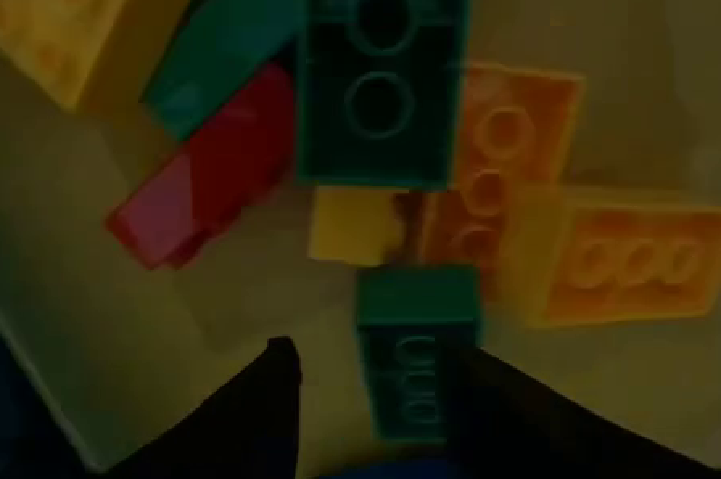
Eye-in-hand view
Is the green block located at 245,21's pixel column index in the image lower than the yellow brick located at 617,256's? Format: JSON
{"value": "yes"}
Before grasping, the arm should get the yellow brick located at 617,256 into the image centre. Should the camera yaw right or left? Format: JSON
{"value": "right"}
